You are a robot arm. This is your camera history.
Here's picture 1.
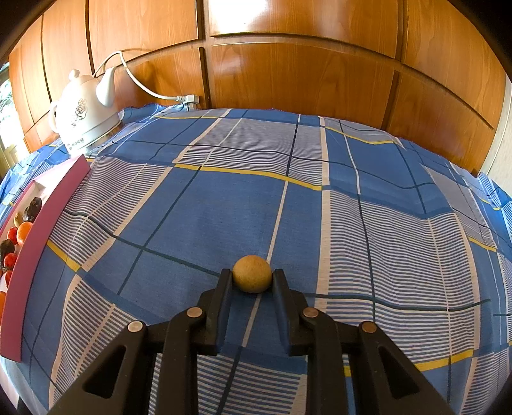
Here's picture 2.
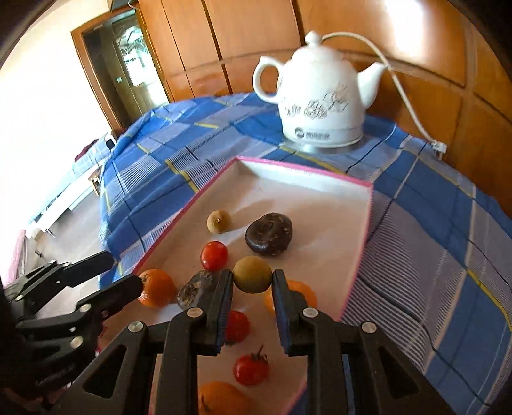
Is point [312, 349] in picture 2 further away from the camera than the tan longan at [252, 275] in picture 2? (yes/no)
No

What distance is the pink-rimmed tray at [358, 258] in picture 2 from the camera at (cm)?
13.9

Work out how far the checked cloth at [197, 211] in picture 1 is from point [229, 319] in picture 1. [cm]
9.5

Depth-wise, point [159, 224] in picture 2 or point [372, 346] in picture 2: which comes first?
point [372, 346] in picture 2

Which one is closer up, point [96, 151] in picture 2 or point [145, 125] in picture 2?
point [145, 125] in picture 2

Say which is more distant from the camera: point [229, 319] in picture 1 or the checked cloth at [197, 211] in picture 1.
checked cloth at [197, 211] in picture 1

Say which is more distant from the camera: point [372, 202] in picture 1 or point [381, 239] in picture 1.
point [372, 202] in picture 1

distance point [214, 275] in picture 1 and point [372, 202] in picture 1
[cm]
16.3

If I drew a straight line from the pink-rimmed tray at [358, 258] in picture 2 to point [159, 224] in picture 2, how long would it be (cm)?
25.1

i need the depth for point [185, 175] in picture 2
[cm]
29.8

